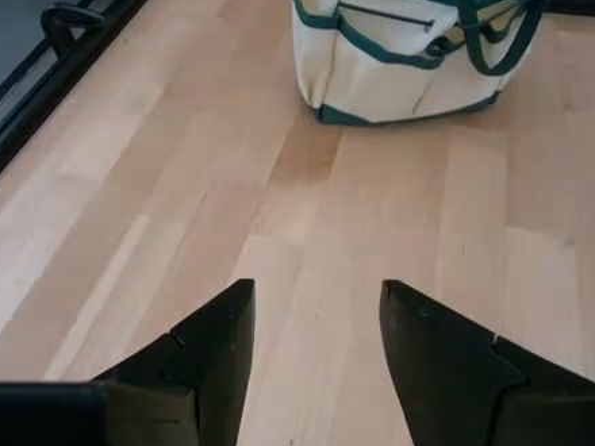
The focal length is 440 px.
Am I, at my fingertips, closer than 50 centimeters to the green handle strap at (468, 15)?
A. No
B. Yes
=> B
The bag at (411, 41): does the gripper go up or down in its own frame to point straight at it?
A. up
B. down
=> A
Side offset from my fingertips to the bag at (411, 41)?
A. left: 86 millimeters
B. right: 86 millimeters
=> B
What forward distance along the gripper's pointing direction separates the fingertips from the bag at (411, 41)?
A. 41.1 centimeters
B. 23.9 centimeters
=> B
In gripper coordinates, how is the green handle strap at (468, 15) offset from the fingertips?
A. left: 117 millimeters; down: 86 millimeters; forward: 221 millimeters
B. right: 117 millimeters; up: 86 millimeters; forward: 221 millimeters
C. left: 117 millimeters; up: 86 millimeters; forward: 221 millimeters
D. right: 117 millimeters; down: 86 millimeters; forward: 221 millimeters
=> B
